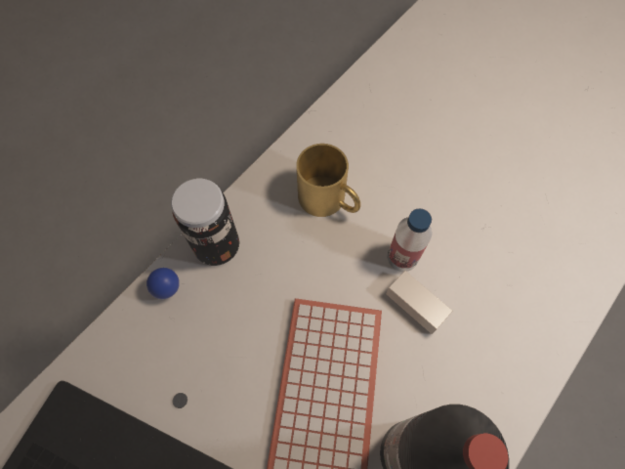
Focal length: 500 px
(1) Along the viewing direction, how far away is the keyboard near (326, 388)?
(A) 3.246 m
(B) 1.493 m
(C) 0.686 m
Solution: C
(2) At what distance from the camera does the bottle near (410, 240) appear?
(A) 1.332 m
(B) 0.675 m
Solution: B
(3) In terms of distance to the camera, which is greater: the spot at (613, 112) or the jar near (205, 221)?
(A) the spot at (613, 112)
(B) the jar near (205, 221)
Solution: A
(4) Any idea how far the jar near (205, 221) is from the keyboard near (326, 388)?
(A) 0.482 m
(B) 0.281 m
(C) 0.827 m
Solution: B
(5) Give the depth of the box near (418, 302) relative to the camera.
(A) 1.020 m
(B) 0.717 m
Solution: B
(6) If I'm looking through this camera, how far away is the spot at (335, 306)?
(A) 0.260 m
(B) 1.233 m
(C) 0.734 m
(D) 0.437 m
Solution: C
(7) Please give distance of the spot at (303, 155) from the box near (418, 302).
(A) 0.275 m
(B) 1.227 m
(C) 0.746 m
(D) 0.453 m
Solution: A
